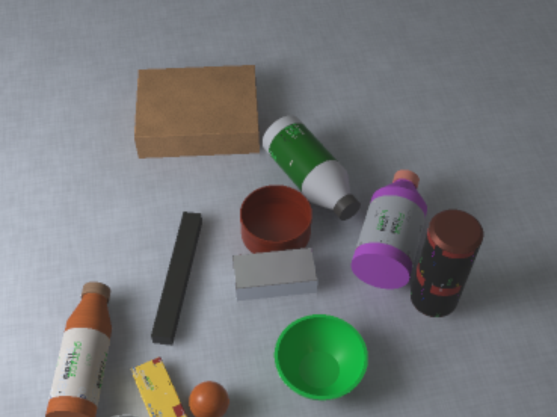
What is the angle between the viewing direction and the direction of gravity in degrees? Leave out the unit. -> 37
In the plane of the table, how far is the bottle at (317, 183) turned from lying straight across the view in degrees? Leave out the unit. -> 57
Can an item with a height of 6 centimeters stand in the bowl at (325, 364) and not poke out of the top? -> Nope.
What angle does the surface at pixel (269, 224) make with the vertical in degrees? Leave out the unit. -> 90
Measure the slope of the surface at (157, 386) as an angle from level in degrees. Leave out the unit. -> 0
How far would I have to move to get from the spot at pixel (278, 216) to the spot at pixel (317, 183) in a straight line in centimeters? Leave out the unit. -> 7
